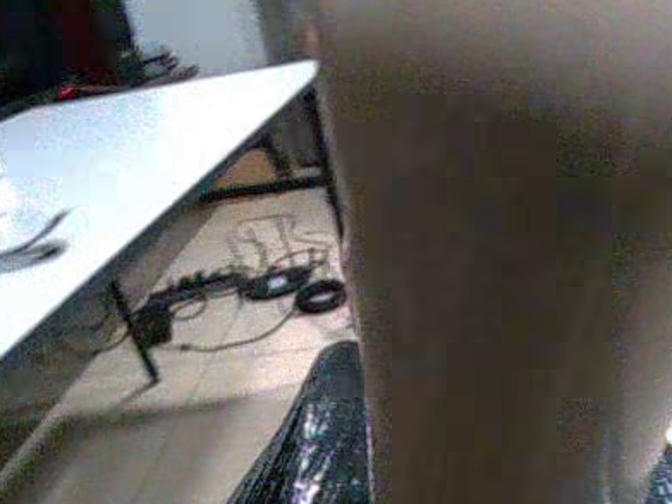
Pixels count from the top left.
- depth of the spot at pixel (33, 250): 63.5 centimeters
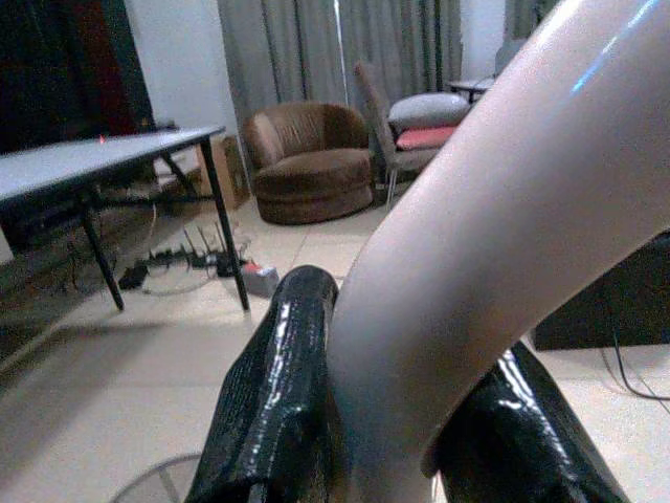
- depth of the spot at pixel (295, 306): 7.3 centimeters
